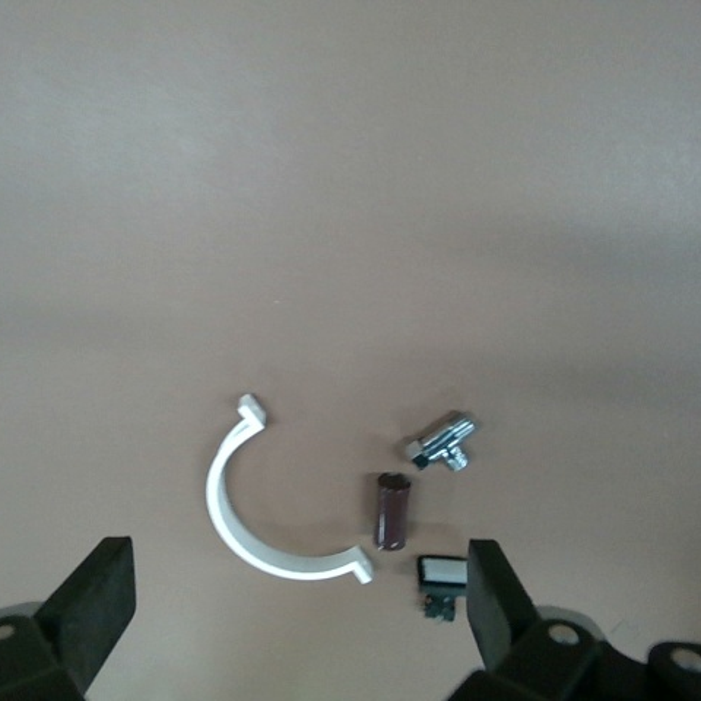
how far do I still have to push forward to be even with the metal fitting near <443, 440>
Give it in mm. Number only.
301

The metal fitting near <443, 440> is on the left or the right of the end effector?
right

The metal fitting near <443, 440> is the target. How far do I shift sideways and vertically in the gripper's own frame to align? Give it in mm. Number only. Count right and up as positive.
(98, -33)

